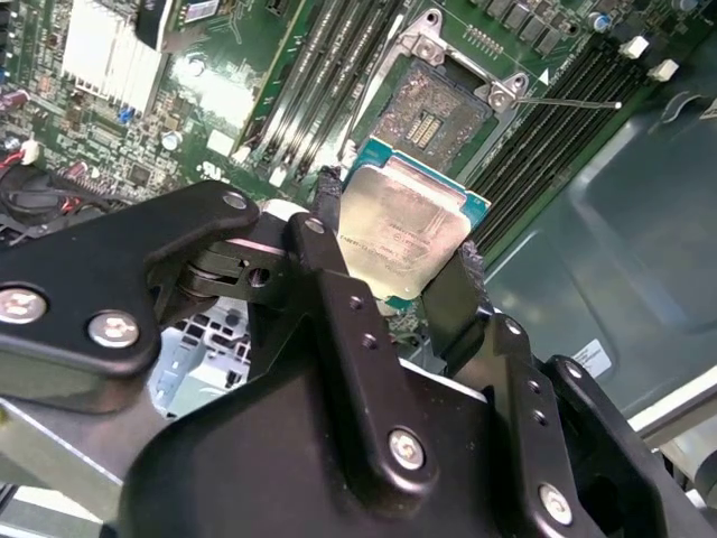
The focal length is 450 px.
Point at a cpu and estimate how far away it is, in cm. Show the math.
Pixel: (409, 230)
Edges: (340, 195), (449, 258)
Apparent span = sqrt((449 - 340)^2 + (258 - 195)^2) = 126 px
Actual span: about 4.2 cm
Depth = focal length * actual span / apparent span = 450 * 4.2 / 126 = 15.0 cm
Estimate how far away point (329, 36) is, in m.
0.220
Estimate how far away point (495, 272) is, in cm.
28.9
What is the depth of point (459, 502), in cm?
6.7
